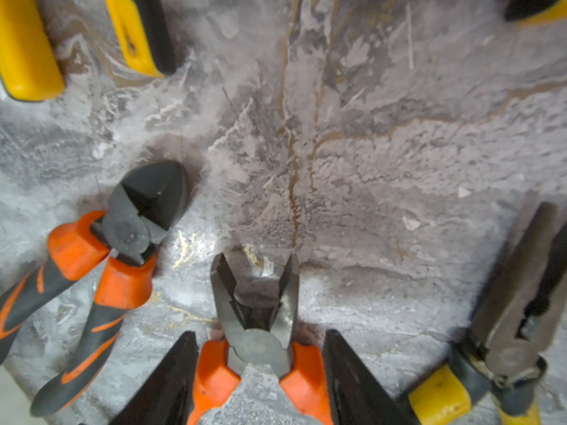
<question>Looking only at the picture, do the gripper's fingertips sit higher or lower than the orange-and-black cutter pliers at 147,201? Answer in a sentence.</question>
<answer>In the picture, the gripper's fingertips appear lower than the orange-and-black cutter pliers at 147,201.</answer>
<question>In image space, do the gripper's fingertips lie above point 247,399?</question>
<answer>Yes.</answer>
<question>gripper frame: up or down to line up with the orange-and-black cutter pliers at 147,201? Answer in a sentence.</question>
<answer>In gripper coordinates, pointing straight at the orange-and-black cutter pliers at 147,201 requires the gripper to move up.</answer>
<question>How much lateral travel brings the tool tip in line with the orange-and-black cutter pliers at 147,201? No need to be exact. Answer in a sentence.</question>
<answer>The lateral offset of the orange-and-black cutter pliers at 147,201 from the gripper fingertips is 4 cm to the left.</answer>
